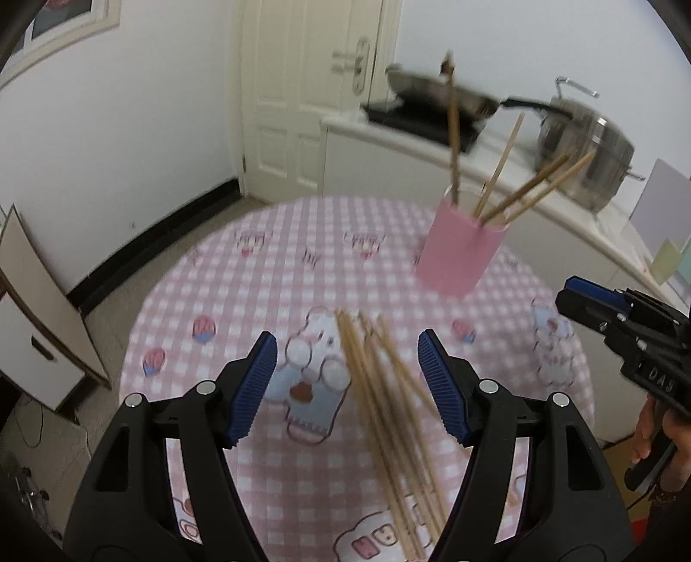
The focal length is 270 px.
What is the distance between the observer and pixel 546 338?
26.4cm

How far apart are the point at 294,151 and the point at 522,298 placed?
128.8 cm

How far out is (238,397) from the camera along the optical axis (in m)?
0.073

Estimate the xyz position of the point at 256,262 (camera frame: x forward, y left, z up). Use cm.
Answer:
(31.1, 11.0, 0.6)

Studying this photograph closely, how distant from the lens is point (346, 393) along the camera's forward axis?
0.212m

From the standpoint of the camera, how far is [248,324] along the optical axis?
0.249 metres

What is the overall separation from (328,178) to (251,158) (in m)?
1.096

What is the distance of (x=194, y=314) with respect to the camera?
24.7 cm

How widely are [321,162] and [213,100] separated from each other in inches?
44.31

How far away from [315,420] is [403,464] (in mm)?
81

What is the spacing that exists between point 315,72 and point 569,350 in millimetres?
1274

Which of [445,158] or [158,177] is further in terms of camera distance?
[158,177]

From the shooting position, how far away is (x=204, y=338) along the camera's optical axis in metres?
0.230

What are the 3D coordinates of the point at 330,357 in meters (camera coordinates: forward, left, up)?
(0.235, 0.016, -0.083)

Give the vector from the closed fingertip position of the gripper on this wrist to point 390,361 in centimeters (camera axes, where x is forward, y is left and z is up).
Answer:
(10.8, -4.0, -5.4)

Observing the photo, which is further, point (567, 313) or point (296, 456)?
point (296, 456)

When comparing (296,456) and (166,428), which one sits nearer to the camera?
(166,428)

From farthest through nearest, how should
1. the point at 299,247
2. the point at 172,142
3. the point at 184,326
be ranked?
the point at 172,142 > the point at 299,247 > the point at 184,326

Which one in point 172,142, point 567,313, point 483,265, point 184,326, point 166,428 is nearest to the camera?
point 166,428

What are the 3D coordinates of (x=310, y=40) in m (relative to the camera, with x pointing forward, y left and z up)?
(0.852, 0.166, 0.992)

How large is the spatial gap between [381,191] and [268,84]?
40.68 inches

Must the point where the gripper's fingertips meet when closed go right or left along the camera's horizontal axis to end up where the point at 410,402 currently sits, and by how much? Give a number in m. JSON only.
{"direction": "right", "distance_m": 0.055}

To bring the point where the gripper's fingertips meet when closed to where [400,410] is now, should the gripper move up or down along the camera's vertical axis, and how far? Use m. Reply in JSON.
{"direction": "down", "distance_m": 0.089}

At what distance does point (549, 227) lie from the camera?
0.418 meters

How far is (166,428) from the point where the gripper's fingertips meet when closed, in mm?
94

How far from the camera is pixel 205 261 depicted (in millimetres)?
301

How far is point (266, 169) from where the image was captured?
58.20 inches
